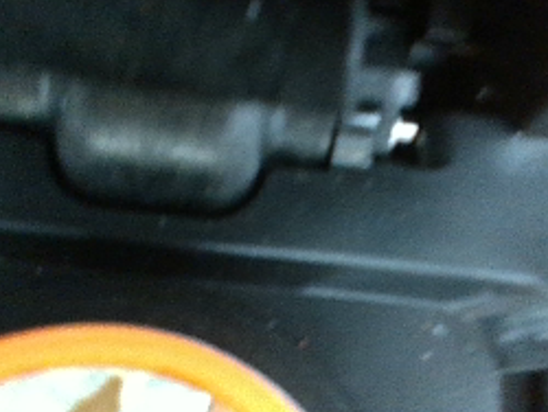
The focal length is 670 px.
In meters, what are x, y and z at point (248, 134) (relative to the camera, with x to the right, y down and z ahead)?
(-0.003, -0.008, 0.071)

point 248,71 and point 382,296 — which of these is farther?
point 382,296

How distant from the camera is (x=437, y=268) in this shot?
0.075 metres

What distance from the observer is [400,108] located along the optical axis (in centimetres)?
7.9

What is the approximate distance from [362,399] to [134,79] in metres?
0.049

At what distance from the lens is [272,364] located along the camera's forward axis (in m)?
0.070

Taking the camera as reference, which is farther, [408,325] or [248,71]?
[408,325]

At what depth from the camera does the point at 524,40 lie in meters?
0.079

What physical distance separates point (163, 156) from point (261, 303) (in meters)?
0.022

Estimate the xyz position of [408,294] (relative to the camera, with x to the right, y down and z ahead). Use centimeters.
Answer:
(1.6, 1.1, 8.0)

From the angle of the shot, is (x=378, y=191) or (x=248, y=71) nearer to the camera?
(x=248, y=71)

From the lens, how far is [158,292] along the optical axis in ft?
0.237

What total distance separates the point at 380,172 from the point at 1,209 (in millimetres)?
41

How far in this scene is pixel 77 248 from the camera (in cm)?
7.4

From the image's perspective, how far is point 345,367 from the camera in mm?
79

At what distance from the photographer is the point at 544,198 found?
3.07 inches

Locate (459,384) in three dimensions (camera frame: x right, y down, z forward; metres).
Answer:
(0.022, 0.021, 0.080)

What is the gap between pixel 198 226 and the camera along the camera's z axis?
72mm

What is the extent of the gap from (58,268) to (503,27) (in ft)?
0.201

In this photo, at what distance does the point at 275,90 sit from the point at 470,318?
48mm
